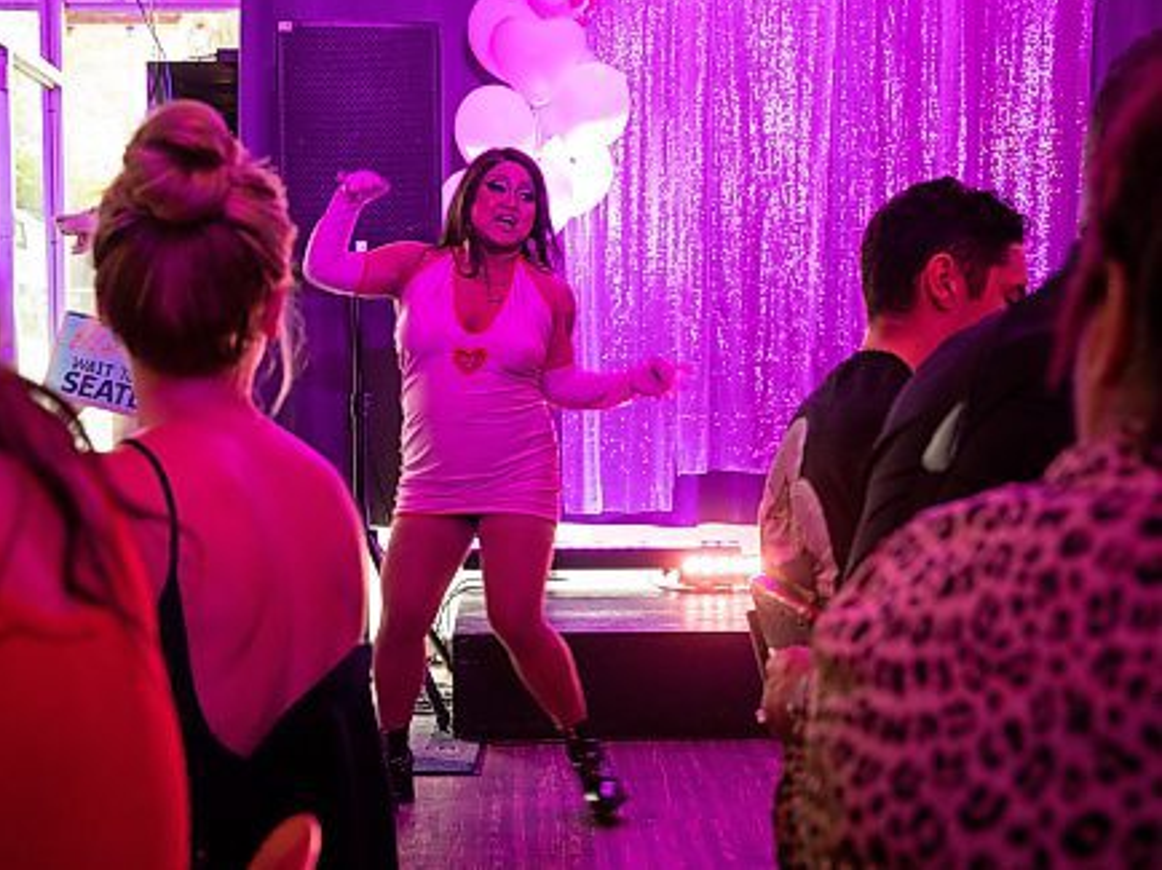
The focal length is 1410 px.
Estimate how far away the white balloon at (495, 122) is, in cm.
439.8
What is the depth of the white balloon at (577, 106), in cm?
436.7
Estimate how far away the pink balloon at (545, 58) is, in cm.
446.1
